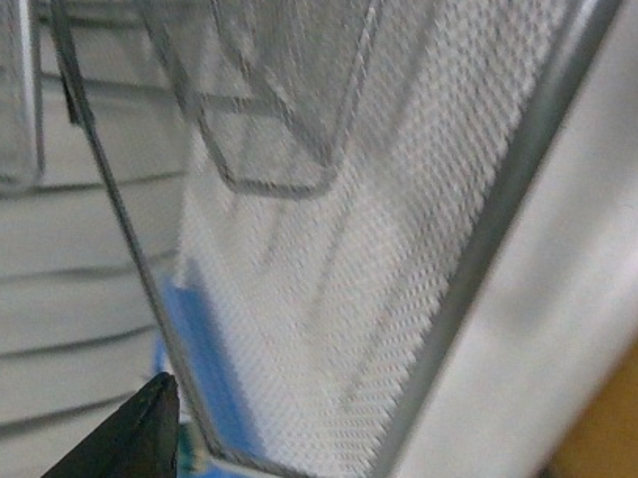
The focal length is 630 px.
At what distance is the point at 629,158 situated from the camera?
0.181 meters

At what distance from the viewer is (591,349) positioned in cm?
20.3

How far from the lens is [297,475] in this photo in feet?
0.590

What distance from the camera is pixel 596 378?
20.5 cm

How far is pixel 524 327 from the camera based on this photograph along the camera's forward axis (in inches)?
9.08

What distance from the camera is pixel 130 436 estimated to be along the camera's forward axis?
3.31 inches

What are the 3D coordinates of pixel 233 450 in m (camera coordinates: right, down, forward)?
(-0.026, 0.066, 0.196)

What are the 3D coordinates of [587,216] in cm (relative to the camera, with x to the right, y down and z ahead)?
(8.8, -0.7, 19.8)

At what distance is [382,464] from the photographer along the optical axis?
15.7 centimetres

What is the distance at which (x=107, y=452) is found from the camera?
3.21 inches

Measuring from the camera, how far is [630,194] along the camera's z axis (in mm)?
182
